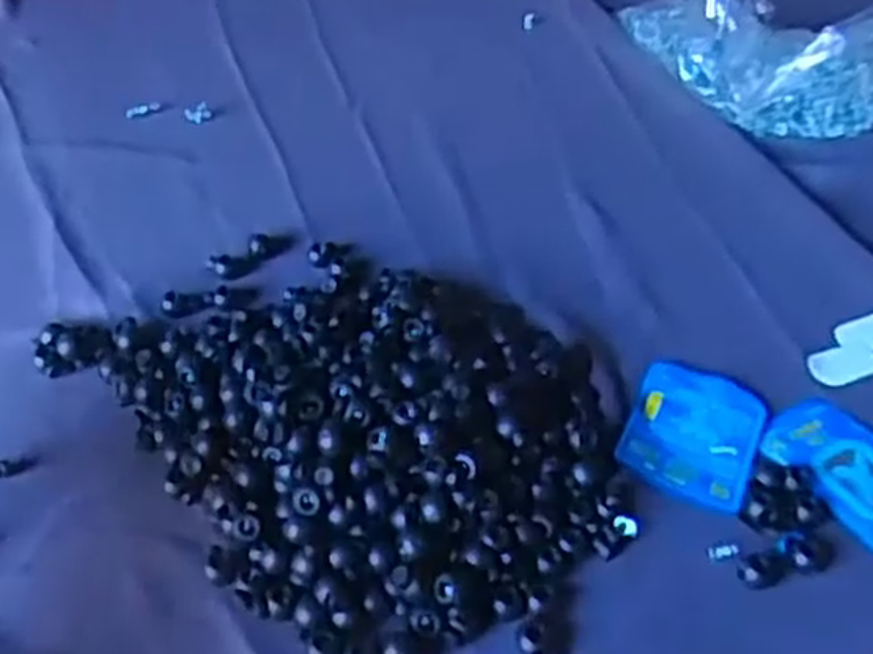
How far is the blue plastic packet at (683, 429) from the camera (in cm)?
56.6
